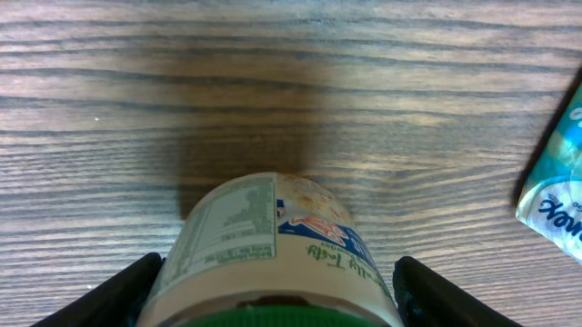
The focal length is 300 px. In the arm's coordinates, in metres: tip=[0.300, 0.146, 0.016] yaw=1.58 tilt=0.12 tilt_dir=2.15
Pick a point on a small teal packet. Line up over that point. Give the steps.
Small teal packet: at (548, 212)
Spot straight below the gripper: (282, 229)
Gap right in the picture ≈ 0.093 m
Gap up in the picture ≈ 0.014 m
Picture right, in the arm's axes = (cos(yaw), sin(yaw)) = (cos(1.58), sin(1.58)) = (-0.009, 1.000)
Picture up, in the arm's axes = (-sin(yaw), cos(yaw)) = (-1.000, -0.009)
Move = gap right * picture right + gap up * picture up = 0.093 * (-0.009, 1.000) + 0.014 * (-1.000, -0.009) = (-0.015, 0.093) m
New position = tip + move = (0.300, 0.146) + (-0.015, 0.093) = (0.285, 0.239) m
Distance to move = sqrt((-0.015)^2 + 0.093^2) = 0.094 m
Lined up before the move (within 0.02 m)? 0.094 >= 0.02, so no
